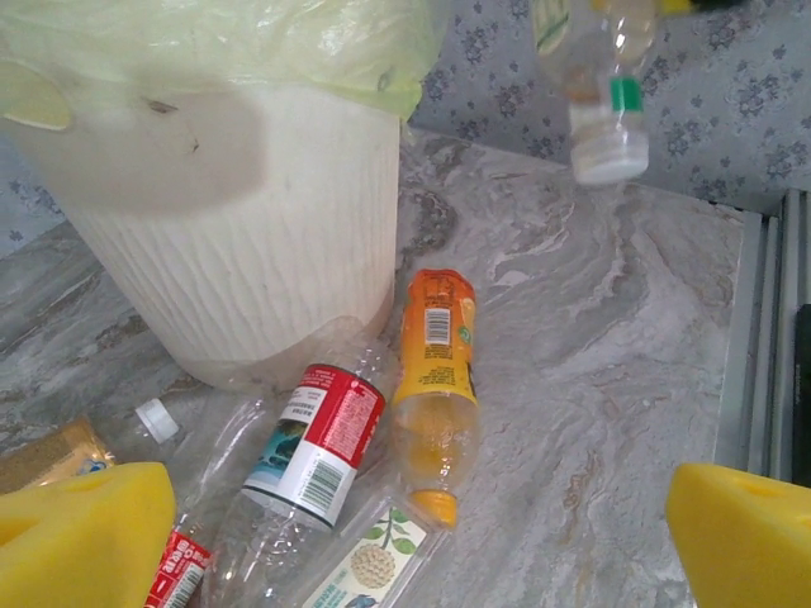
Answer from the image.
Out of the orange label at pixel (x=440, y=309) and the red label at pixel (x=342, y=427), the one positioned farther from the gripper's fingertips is the orange label.
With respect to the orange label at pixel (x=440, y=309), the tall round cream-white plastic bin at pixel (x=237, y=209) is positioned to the left in the frame.
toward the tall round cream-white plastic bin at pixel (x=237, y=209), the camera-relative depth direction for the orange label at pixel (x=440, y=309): closer
